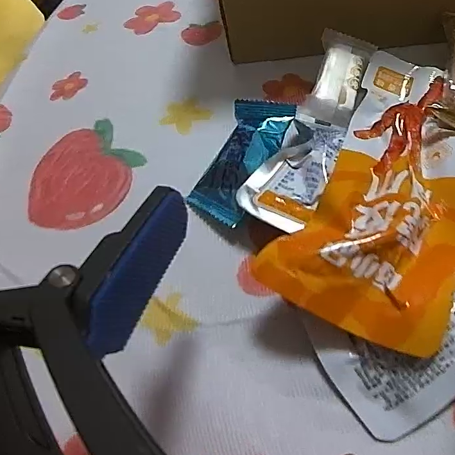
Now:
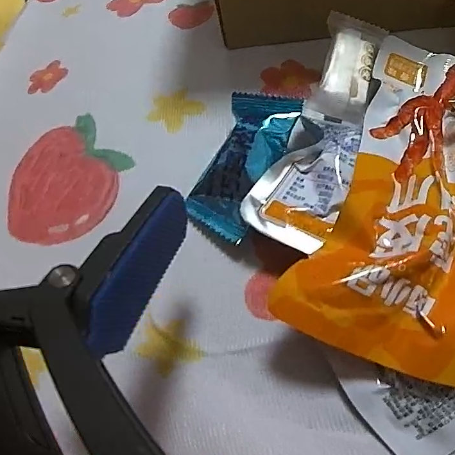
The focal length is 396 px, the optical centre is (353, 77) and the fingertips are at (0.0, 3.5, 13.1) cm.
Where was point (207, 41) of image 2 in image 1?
[216, 56]
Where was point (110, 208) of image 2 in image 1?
[122, 199]
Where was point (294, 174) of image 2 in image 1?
[286, 168]
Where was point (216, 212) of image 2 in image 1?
[216, 201]
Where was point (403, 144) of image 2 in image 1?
[385, 144]
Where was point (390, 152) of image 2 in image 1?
[372, 150]
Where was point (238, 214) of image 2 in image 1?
[235, 201]
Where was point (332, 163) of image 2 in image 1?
[319, 159]
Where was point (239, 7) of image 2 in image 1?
[245, 26]
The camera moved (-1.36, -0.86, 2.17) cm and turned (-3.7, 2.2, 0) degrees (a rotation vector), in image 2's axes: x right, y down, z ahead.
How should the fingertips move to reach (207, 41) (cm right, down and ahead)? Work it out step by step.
Match in image 1: (216, 56)
Lens distortion: too large to triangulate
Depth by eye: about 24.2 cm
Right of the camera: about -9.4 cm
Down from the camera: about -2.3 cm
From the fingertips = (right, down, depth) - fingertips = (-9.4, -2.3, 24.2) - (0.0, 3.5, 13.1) = (-9.4, -5.8, 11.1) cm
Between the fingers? no
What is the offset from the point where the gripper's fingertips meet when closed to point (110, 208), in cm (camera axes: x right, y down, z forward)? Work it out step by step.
Match in image 1: (122, 199)
Lens distortion: too large to triangulate
Depth by eye: about 14.9 cm
Right of the camera: about -11.2 cm
Down from the camera: about 6.0 cm
From the fingertips = (right, down, depth) - fingertips = (-11.2, 6.0, 14.9) - (0.0, 3.5, 13.1) = (-11.2, 2.5, 1.8) cm
Between the fingers? no
